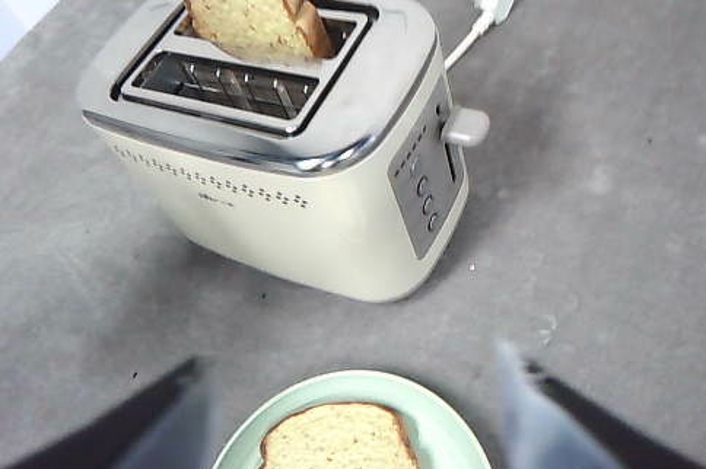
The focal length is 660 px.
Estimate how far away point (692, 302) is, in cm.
45.7
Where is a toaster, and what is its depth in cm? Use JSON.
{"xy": [312, 171], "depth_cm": 37.9}
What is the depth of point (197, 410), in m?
0.11
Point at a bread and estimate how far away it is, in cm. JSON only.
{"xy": [248, 5], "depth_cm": 44.6}
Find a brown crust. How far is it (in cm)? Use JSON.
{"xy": [397, 418], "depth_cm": 45.1}
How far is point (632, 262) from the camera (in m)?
0.49
